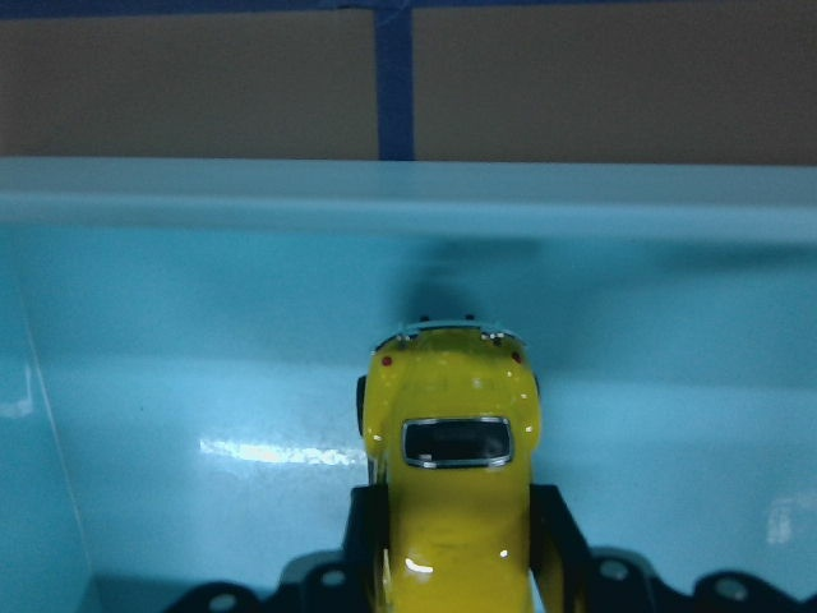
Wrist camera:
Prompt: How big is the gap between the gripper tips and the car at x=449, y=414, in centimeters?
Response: about 3.8 cm

